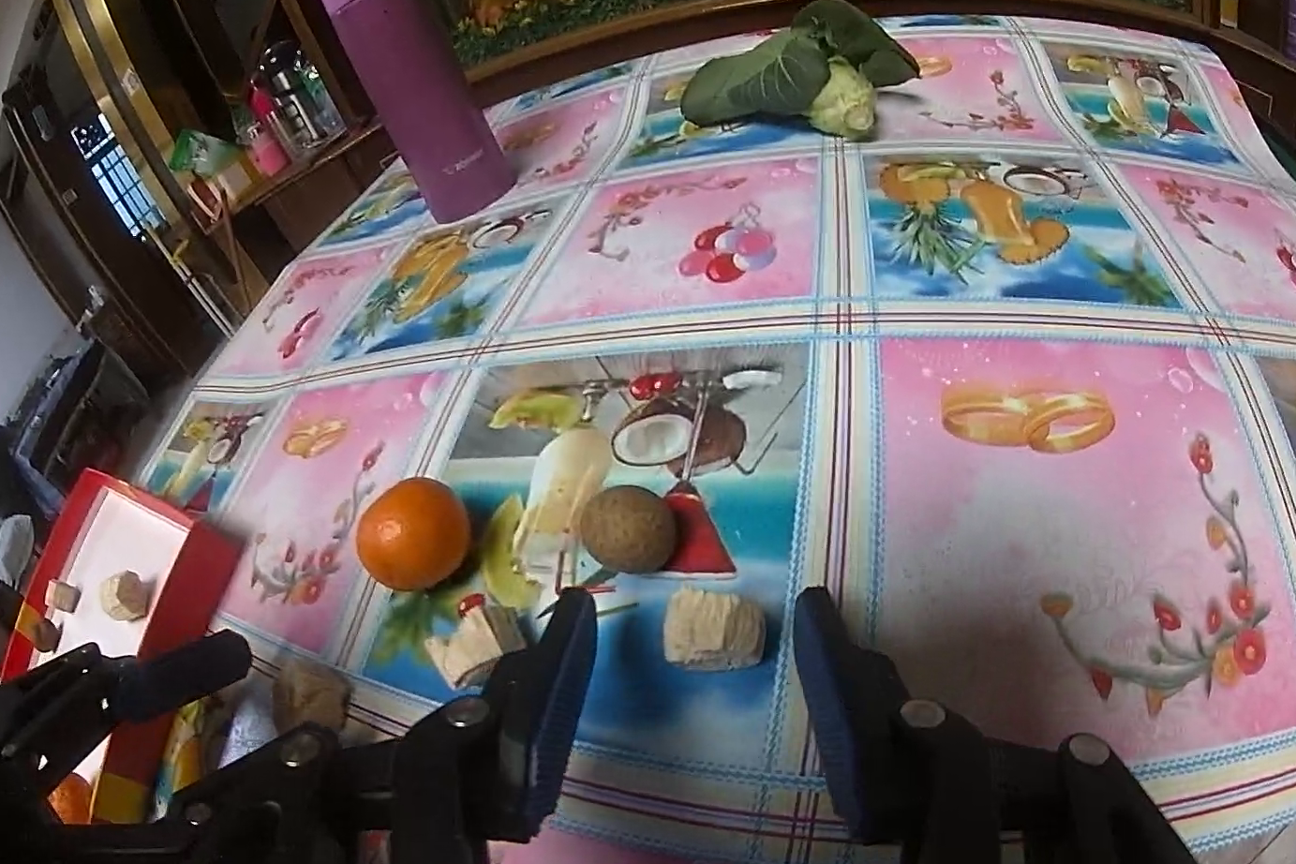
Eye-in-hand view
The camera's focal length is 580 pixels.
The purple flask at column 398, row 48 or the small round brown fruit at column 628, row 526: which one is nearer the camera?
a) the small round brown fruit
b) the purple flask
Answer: a
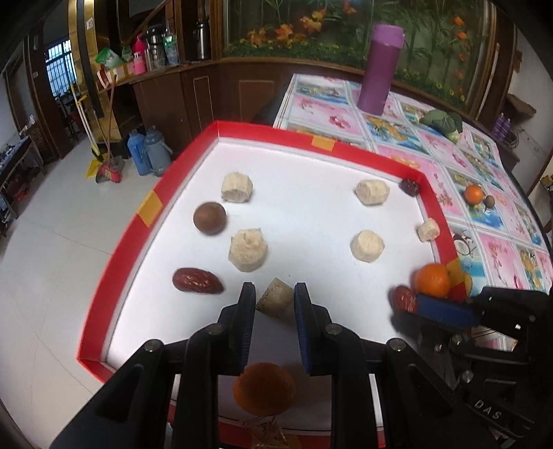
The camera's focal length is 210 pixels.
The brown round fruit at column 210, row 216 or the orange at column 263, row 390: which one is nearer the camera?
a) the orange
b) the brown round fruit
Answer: a
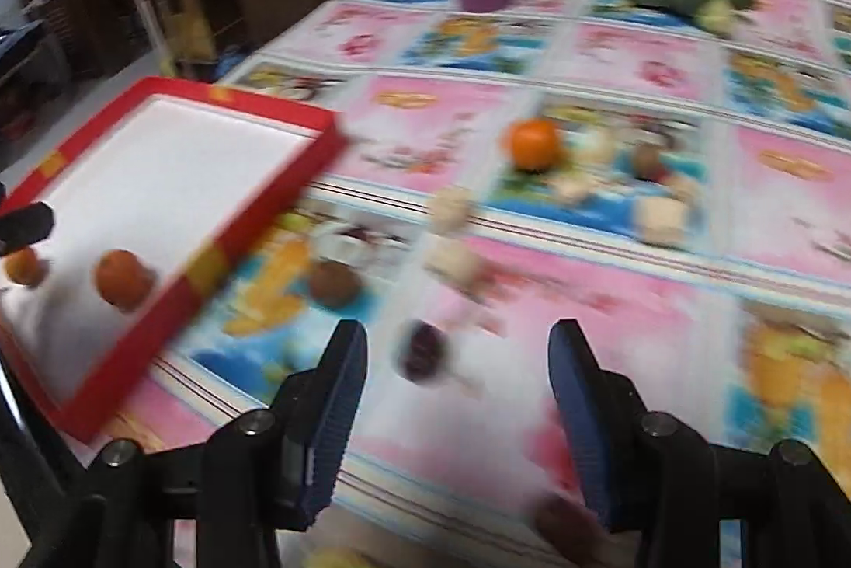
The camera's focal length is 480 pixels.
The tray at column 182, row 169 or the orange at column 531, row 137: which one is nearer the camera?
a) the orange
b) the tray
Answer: a
